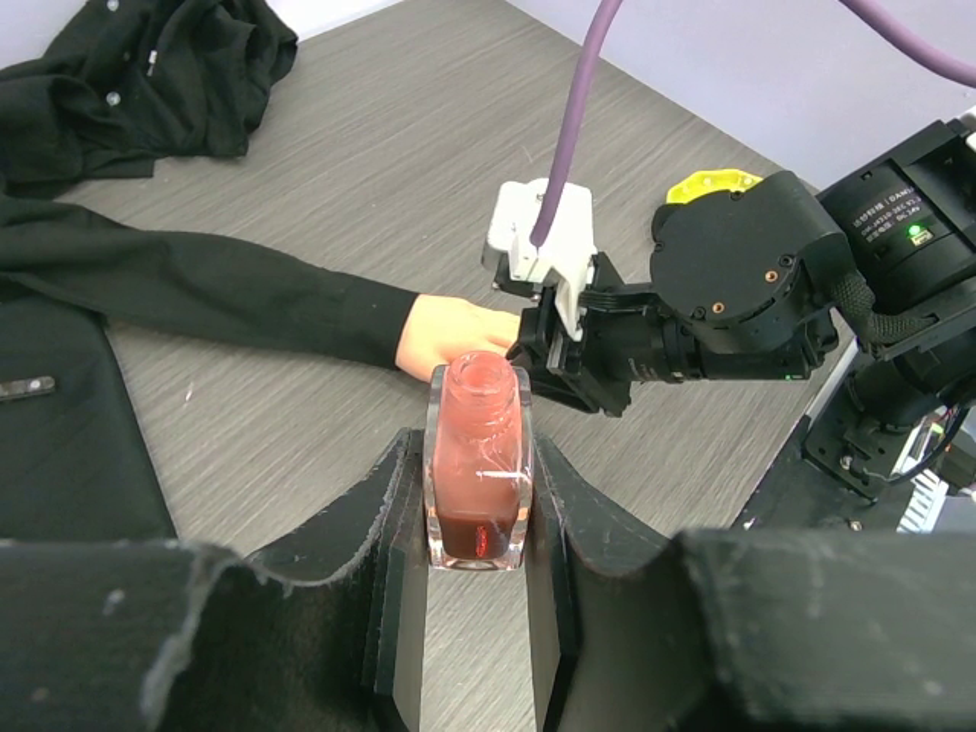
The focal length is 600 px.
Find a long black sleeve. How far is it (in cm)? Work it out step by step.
Pixel: (202, 285)
Edges: (189, 334), (210, 236)
Span in the image = sqrt((210 - 189)**2 + (334 - 236)**2) = 100 px
True span ~ 7.8 cm
Distance = focal length * true span / span in the image = 600 * 7.8 / 100 = 46.8 cm
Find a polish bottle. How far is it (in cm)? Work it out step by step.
Pixel: (479, 456)
Edges: (424, 461), (532, 461)
Span in the image = 532 - 424 = 108 px
True span ~ 2.0 cm
Distance = focal length * true span / span in the image = 600 * 2.0 / 108 = 11.1 cm
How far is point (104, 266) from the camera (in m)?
0.45
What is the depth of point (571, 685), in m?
0.07
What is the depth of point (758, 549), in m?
0.03
